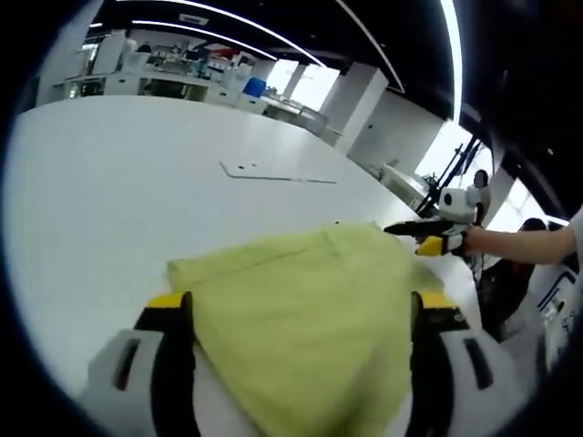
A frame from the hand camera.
In this picture, how far from the camera is the spot at pixel (210,67)? I need it in cm. Reply in plain English. 386 centimeters, roughly.
Compared with the spot at pixel (403,146), is the spot at pixel (401,248) farther from the camera? Answer yes or no. no
distance from the spot at pixel (210,67) to the spot at pixel (403,146)? I need it in cm. Reply in plain English. ~579 centimeters
Of the spot at pixel (206,260) and the spot at pixel (406,169), is the latter farther from the camera? Answer yes or no. yes
Would the spot at pixel (363,258) be more than 60 centimeters from the camera in this shot? Answer yes or no. no
